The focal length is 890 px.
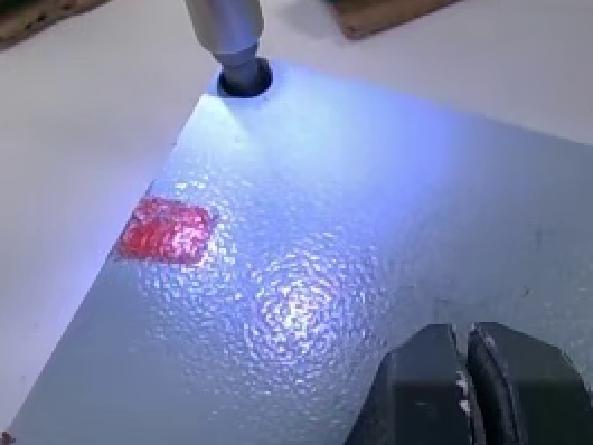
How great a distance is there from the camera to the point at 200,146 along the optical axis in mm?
119

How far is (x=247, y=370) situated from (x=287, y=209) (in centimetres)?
2.3

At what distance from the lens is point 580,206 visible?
11.1 centimetres

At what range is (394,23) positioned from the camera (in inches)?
7.85

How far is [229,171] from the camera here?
11.6 centimetres

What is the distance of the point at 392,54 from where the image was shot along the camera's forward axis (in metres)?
0.196

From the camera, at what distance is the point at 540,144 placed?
0.383 ft

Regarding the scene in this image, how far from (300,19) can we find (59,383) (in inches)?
4.89

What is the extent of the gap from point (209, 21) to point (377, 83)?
8.3 centimetres

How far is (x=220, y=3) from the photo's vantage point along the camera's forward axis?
4.35 inches

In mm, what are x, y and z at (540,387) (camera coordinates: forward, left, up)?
(79, -23, -15)

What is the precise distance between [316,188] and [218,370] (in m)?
0.028

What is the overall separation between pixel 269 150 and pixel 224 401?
0.036 metres

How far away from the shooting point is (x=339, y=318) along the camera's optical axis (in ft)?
0.338

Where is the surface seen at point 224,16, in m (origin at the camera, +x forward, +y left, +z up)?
(0.112, 0.009, 0.025)

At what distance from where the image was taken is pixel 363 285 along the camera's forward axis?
10.6 cm

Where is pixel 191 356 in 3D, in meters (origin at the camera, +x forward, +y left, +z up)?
(0.101, 0.012, -0.015)

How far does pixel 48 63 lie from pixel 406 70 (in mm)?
78
